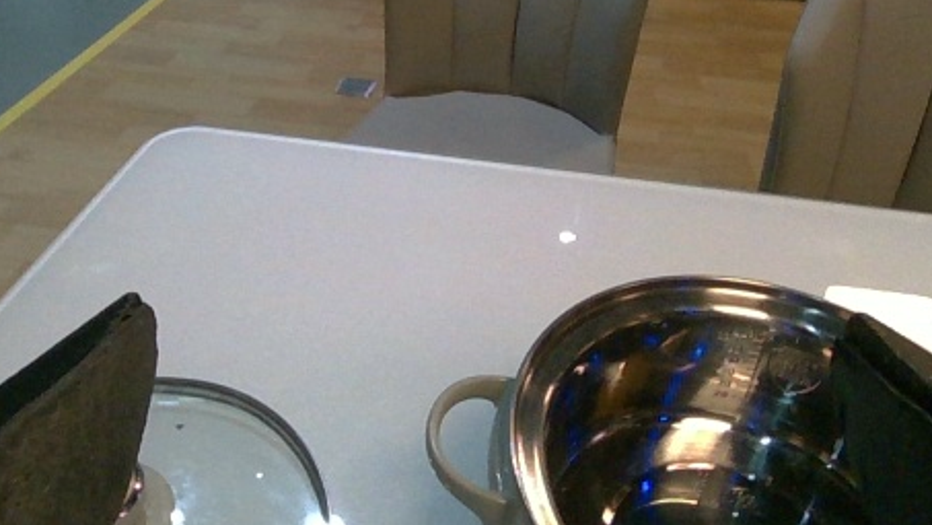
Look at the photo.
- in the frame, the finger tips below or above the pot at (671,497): above
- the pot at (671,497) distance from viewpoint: 437 millimetres
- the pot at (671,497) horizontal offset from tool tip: 128 millimetres right
